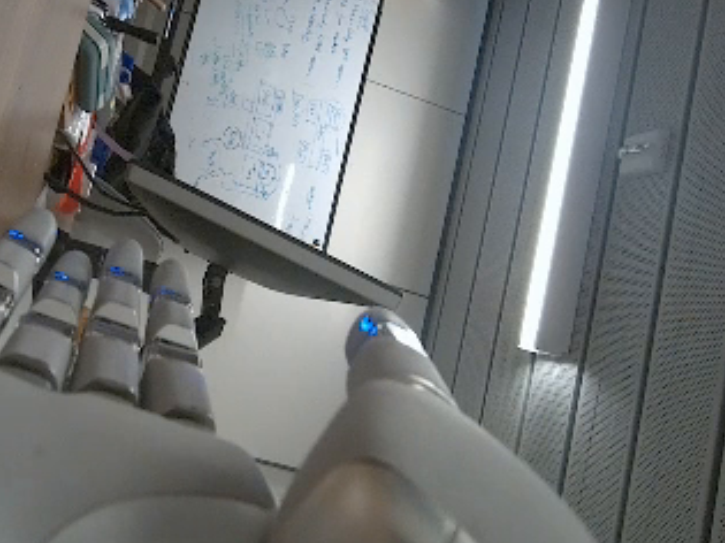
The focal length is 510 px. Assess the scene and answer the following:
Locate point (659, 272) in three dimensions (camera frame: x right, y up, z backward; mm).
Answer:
(793, -3, -1781)

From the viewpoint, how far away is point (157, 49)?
6.016 feet

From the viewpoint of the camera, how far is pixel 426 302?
2655 millimetres

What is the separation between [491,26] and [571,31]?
0.571 metres

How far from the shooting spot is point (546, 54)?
2.439 m

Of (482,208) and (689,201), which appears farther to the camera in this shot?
(482,208)

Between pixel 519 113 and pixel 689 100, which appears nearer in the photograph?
pixel 689 100

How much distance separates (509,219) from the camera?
7.702 ft

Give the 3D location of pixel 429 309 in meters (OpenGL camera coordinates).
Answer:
(0.277, -0.167, -2.632)

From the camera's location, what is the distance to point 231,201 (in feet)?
6.671

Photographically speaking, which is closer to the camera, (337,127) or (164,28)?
(164,28)

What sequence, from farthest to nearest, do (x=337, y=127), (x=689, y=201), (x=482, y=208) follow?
(x=482, y=208) > (x=337, y=127) > (x=689, y=201)

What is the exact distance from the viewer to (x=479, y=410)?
7.188 ft

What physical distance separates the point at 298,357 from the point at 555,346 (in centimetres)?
101.0

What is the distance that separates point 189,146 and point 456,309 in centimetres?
133.0

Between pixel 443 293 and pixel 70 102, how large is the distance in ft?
7.011

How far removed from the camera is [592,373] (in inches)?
73.13

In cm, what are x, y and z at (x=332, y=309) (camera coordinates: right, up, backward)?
(-15.9, -16.5, -245.9)

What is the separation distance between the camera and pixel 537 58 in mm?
2479

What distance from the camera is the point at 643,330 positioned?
1767 millimetres

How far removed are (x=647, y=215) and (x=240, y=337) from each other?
1.483m

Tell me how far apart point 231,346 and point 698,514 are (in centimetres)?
155.0

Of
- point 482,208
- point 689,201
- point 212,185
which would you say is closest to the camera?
point 689,201
